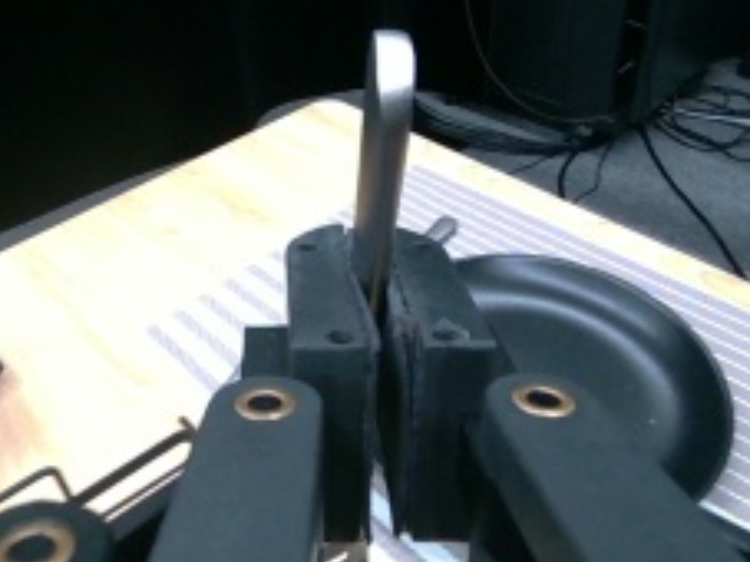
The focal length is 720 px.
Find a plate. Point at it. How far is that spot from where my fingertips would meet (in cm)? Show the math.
Where the fingertips would meet: at (356, 276), depth ≈ 11.2 cm
Plate: at (586, 328), depth ≈ 44.8 cm
Forward = object depth - fingertip depth = 44.8 - 11.2 = 33.6 cm
Right of the fingertips ≈ 17.0 cm
Down from the fingertips ≈ 5.3 cm
Distance = sqrt(forward^2 + right^2 + down^2) = sqrt(33.6^2 + 17.0^2 + 5.3^2) = 38.0 cm
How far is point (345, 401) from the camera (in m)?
0.076
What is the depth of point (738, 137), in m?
1.711
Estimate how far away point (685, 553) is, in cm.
5.0
